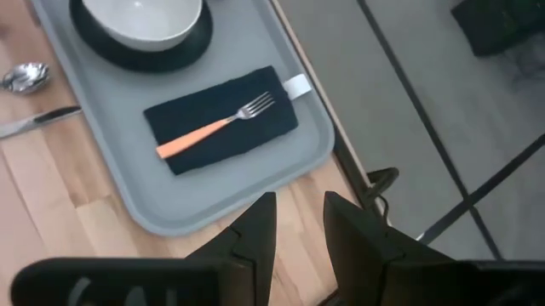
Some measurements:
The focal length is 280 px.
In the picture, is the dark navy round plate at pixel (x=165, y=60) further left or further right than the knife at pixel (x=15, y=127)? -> right
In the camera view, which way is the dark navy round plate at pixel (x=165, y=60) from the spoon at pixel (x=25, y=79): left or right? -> right
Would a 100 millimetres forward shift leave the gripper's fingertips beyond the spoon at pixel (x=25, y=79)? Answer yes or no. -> no
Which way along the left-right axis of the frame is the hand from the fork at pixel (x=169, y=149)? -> right
